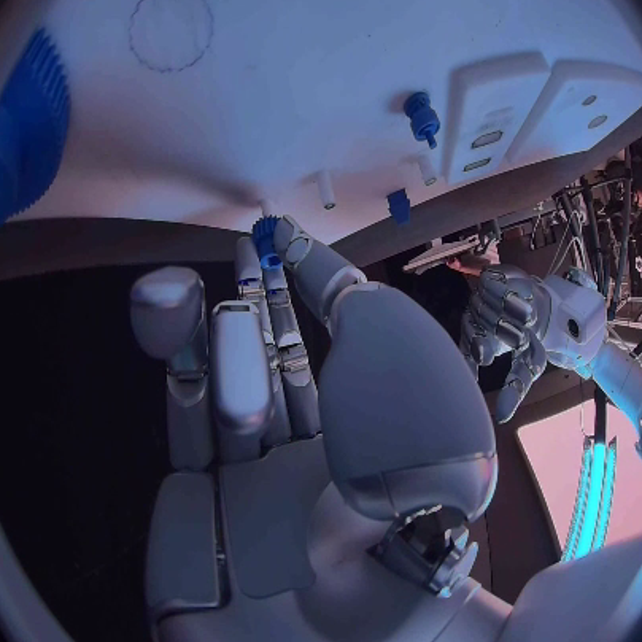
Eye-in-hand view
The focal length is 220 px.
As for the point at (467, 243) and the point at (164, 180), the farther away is the point at (467, 243).
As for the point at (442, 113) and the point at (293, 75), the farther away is the point at (442, 113).
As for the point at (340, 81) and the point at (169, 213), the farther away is the point at (169, 213).
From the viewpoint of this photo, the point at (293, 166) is 0.106 m away.
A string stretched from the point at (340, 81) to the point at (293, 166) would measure 0.050 m.
